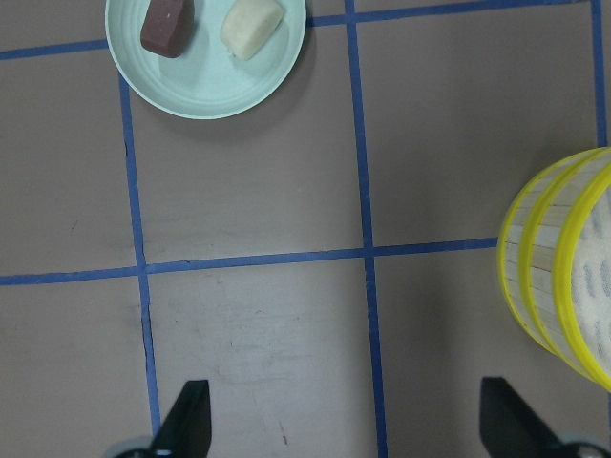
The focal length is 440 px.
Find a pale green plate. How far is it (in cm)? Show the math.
Position in the image: (204, 83)
Edges: (114, 59), (295, 59)
Size in pixels = 295 − 114 = 181 px
Actual size ≈ 18.0 cm
Distance from the camera = focal length × actual size ÷ size in pixels = 440 × 18.0 ÷ 181 = 43.8 cm
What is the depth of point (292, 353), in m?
0.47
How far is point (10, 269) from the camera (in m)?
0.48
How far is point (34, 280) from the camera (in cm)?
47.5
